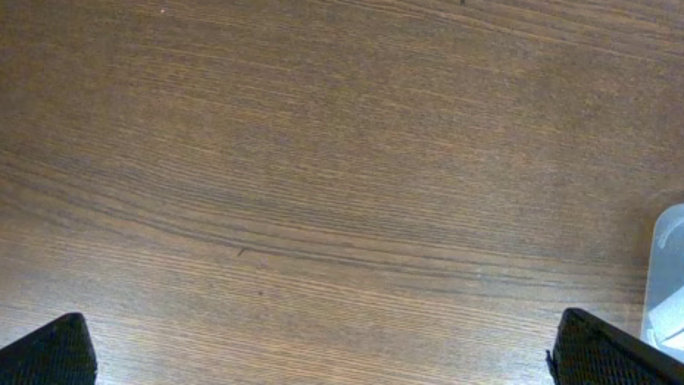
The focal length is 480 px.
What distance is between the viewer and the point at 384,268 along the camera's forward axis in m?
0.31

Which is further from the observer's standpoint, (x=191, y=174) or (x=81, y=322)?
(x=191, y=174)

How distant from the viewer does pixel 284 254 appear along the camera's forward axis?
31.2cm

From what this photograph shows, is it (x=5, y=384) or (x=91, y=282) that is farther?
(x=91, y=282)

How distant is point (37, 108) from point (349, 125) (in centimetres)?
20.1

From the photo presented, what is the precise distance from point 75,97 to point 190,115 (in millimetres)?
75

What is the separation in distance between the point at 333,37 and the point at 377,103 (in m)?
0.05

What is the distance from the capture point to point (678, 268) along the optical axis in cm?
30.4

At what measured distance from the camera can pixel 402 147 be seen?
0.996 feet

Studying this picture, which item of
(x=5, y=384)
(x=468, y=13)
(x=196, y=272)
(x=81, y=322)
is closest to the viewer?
(x=5, y=384)

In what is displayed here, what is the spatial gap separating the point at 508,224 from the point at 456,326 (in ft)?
0.25

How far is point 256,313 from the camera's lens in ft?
1.04

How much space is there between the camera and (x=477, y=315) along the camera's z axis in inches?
12.58

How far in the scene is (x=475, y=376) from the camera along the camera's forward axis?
0.33 meters

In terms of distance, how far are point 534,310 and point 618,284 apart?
57mm

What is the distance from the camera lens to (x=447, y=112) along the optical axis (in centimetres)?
30.1

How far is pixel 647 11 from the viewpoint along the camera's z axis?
294mm

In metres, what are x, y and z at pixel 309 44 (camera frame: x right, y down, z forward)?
(-0.020, -0.092, 0.294)

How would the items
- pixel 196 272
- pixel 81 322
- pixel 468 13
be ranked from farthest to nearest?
pixel 196 272 > pixel 468 13 > pixel 81 322

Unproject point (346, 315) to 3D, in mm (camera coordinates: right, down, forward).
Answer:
(3, 80, 319)

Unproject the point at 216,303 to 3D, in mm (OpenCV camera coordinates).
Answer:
(-83, 73, 317)

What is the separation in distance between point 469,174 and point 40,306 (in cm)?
29.7
